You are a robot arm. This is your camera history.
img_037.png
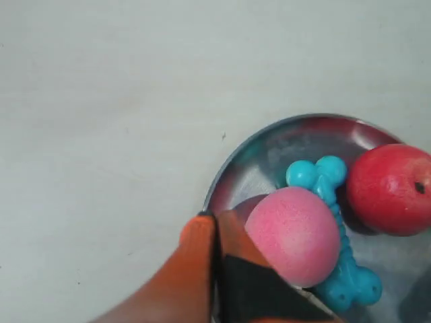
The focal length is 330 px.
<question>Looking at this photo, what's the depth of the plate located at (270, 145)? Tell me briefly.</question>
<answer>Around 12.9 in.</answer>
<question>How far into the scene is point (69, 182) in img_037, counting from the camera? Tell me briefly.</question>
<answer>11.7 in from the camera.</answer>
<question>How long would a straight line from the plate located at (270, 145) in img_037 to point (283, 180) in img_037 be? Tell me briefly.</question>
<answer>Looks like 1.5 in.</answer>
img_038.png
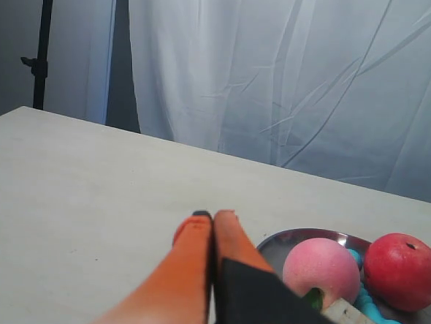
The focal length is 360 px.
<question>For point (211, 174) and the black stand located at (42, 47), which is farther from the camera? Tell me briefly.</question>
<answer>The black stand located at (42, 47), by depth.</answer>
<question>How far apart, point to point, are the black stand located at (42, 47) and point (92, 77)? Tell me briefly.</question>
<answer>Approximately 10.2 in.</answer>
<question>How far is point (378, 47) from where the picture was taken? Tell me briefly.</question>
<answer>The camera is 28.4 in from point (378, 47).</answer>
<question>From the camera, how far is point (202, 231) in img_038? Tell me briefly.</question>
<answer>Looks like 3.9 in.</answer>
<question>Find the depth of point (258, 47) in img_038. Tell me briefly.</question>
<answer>Somewhere near 29.8 in.</answer>
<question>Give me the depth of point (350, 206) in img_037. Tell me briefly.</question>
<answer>Roughly 12.8 in.</answer>
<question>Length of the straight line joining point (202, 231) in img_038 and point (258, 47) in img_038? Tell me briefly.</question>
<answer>Somewhere around 28.1 in.</answer>
